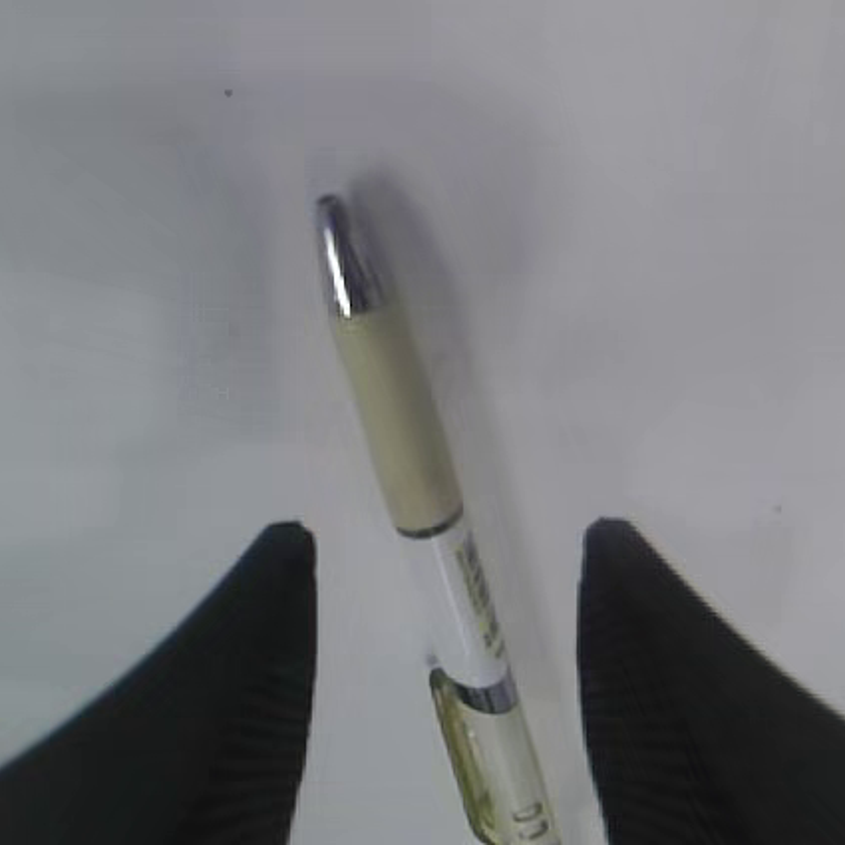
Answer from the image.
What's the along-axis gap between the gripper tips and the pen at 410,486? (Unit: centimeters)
~3 cm

